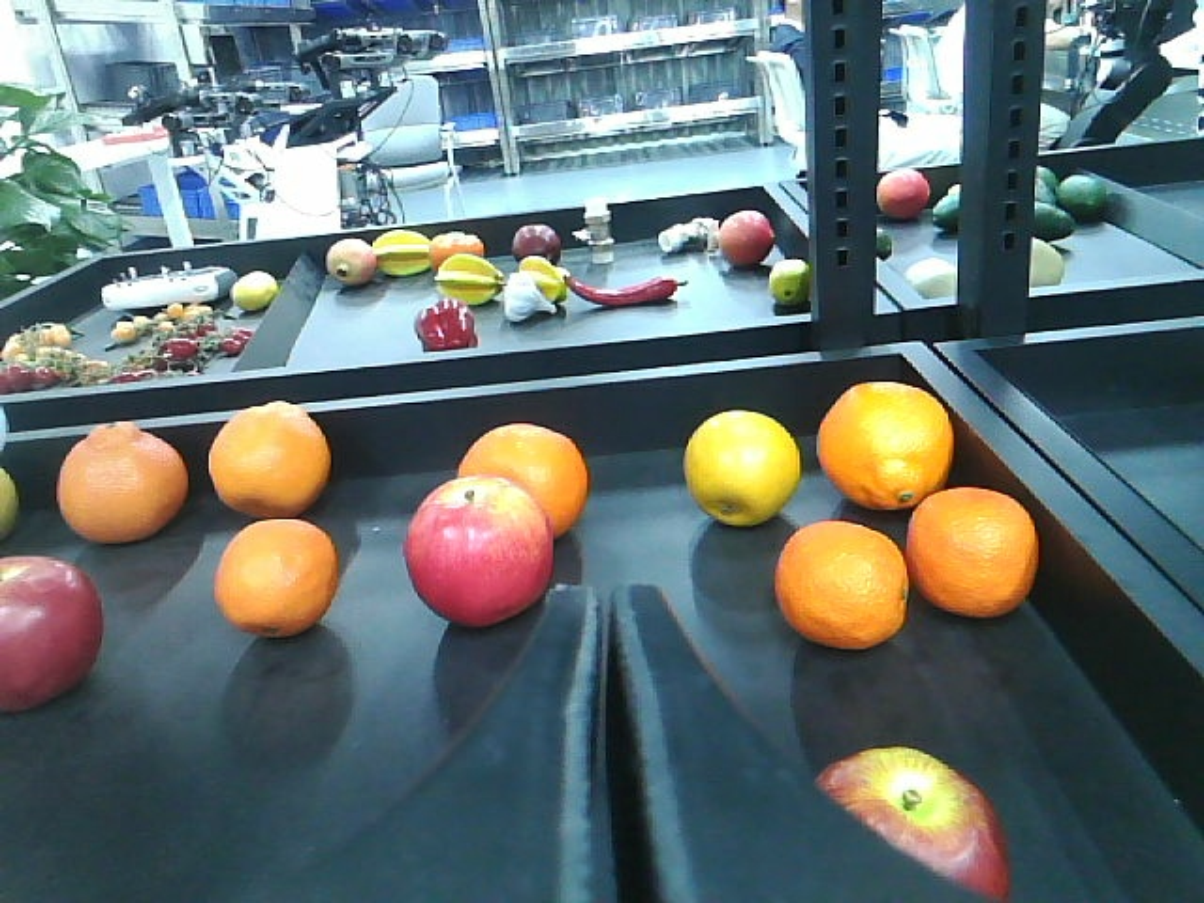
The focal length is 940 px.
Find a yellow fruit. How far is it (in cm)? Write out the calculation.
Pixel: (744, 465)
Endpoints: (683, 468), (802, 468)
Size in pixels = 802 - 683 = 119 px
Real size ≈ 8.5 cm
Depth = focal length × real size / size in pixels = 940 × 8.5 / 119 = 67.1 cm
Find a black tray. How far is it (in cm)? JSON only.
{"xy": [172, 792], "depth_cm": 50.7}
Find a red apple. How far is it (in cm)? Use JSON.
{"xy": [480, 546], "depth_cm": 57.7}
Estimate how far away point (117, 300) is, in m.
1.461
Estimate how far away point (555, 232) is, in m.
1.575
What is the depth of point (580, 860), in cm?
6.4
